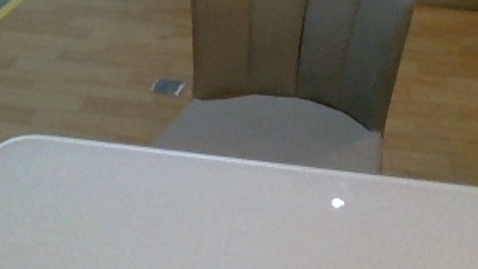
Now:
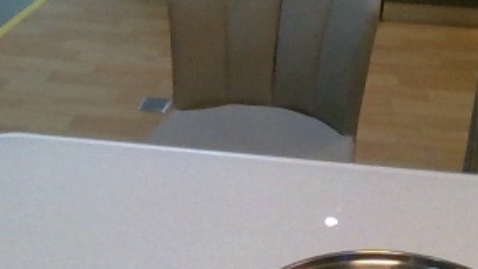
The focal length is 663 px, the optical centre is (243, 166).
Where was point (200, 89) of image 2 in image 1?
[222, 79]
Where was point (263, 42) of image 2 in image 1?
[288, 30]
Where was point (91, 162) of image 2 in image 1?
[120, 170]
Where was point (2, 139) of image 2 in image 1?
[22, 141]
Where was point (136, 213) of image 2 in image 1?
[171, 231]
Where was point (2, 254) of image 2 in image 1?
out of view
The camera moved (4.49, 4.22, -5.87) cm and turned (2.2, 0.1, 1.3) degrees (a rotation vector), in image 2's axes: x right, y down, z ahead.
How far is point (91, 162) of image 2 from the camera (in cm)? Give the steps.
In image 1: (120, 170)
Lens distortion: small
With the camera's turn undone = (120, 170) rotated by (-2.2, -0.1, -1.3) degrees = (119, 198)
Disparity in y = 198 − 162 = 36 px
Pixels from centre = 198 − 166 = 32 px
Depth = (focal length × move down − pixels from centre × move ahead) ÷ disparity = (663 × 4.22 − 32 × (-5.87)) ÷ 36 = (2797.86 − (-187.84)) ÷ 36 = 2985.7 ÷ 36 = 82.9 cm
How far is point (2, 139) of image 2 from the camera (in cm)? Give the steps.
In image 1: (22, 141)
Lens distortion: small
With the camera's turn undone = (22, 141) rotated by (-2.2, -0.1, -1.3) degrees = (21, 171)
Disparity in y = 171 − 139 = 32 px
Pixels from centre = 171 − 166 = 5 px
Depth = (focal length × move down − pixels from centre × move ahead) ÷ disparity = (663 × 4.22 − 5 × (-5.87)) ÷ 32 = (2797.86 − (-29.35)) ÷ 32 = 2827.21 ÷ 32 = 88.4 cm
